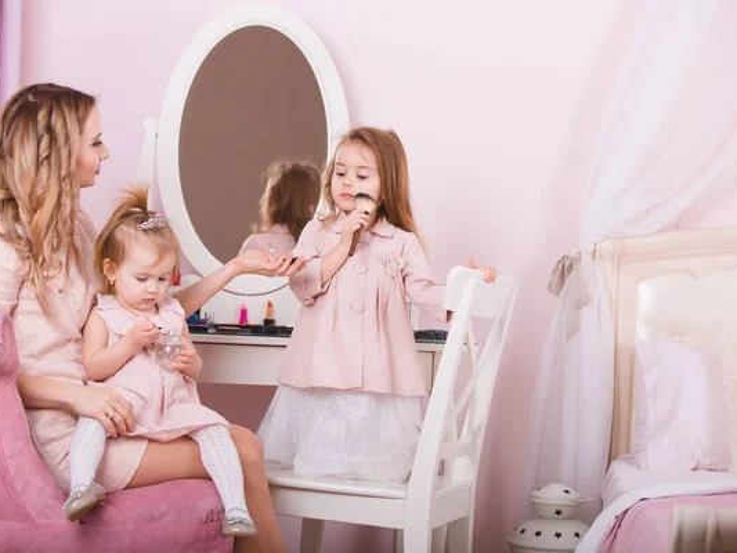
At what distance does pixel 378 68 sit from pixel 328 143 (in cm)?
34

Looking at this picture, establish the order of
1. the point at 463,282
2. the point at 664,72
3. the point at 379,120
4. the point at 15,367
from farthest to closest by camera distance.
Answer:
the point at 379,120 > the point at 664,72 > the point at 463,282 > the point at 15,367

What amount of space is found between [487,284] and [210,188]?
123cm

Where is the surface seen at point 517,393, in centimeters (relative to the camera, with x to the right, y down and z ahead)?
(48, 37, 350)

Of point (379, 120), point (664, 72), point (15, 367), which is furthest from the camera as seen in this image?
point (379, 120)

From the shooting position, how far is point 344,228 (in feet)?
8.69

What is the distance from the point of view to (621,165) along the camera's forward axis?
3105 mm

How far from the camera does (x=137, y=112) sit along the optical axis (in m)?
3.66

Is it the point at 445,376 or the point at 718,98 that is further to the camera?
the point at 718,98

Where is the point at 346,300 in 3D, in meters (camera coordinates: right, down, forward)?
(-0.05, 0.06, 2.65)

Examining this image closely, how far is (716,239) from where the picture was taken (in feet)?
10.4

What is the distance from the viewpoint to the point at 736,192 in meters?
3.24

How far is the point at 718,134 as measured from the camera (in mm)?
3100

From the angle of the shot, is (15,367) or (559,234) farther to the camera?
(559,234)

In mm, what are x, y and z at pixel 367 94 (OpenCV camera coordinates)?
(-5, -594, 3580)

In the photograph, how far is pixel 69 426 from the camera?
2.24 m

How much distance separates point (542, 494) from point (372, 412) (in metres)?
0.64

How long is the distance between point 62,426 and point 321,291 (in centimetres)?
73

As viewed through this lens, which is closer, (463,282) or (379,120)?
(463,282)

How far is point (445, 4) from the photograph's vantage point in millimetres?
3575

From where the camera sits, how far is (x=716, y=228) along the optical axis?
3.17 m

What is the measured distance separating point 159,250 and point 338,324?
482 millimetres

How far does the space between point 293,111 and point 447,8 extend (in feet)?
2.03
